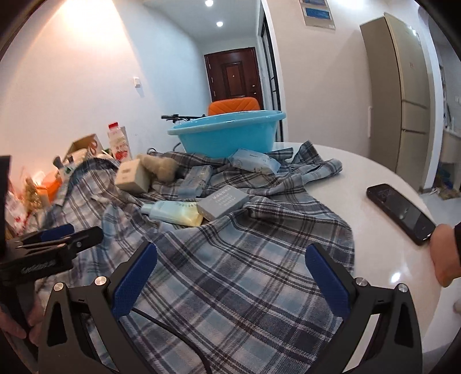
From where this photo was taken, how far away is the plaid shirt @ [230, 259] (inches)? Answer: That's 7.3 inches.
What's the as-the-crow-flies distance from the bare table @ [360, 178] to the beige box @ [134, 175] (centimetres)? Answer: 46.3 centimetres
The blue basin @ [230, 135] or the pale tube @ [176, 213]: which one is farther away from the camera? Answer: The blue basin is farther.
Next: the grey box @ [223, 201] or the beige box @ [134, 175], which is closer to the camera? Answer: The grey box.
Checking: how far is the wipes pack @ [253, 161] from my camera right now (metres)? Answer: 0.312 metres from the camera.
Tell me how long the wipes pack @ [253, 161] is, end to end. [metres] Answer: I'd say 0.095 metres.
